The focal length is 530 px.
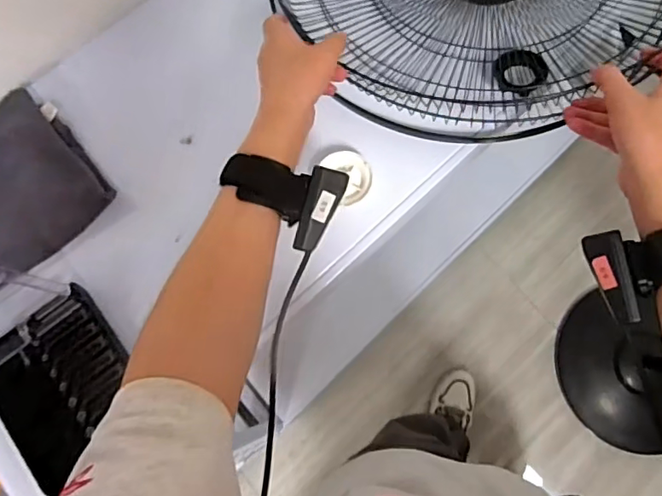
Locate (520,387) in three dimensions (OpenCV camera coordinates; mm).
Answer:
(495, 356, 1359)

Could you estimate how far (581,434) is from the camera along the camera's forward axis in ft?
4.224

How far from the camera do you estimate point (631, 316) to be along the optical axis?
372 mm

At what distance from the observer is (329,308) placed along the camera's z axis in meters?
1.285

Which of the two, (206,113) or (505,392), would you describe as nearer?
(206,113)

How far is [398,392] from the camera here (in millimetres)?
1425

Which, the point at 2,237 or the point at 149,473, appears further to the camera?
the point at 2,237

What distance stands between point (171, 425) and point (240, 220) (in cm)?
13.8

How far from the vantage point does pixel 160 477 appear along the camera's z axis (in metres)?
0.325

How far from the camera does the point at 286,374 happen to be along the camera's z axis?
1295mm

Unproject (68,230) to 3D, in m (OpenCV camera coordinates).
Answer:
(-0.257, -0.024, 0.607)

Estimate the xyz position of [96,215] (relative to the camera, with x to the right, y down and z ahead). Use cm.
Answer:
(-23.3, -3.9, 60.9)

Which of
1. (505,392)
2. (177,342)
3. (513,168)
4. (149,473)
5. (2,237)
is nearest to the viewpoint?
(149,473)

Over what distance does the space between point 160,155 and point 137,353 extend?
11.11 inches

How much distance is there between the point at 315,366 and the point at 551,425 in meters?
0.612

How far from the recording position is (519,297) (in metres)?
1.348

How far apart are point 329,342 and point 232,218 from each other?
92.8cm

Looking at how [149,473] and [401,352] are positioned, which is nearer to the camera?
[149,473]

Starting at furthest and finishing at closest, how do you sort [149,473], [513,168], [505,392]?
[505,392] > [513,168] > [149,473]

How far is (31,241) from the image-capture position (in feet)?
1.979

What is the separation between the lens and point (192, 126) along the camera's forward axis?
61.5cm

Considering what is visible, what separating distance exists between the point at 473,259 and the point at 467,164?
0.278m

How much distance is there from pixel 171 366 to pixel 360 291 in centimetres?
92.7
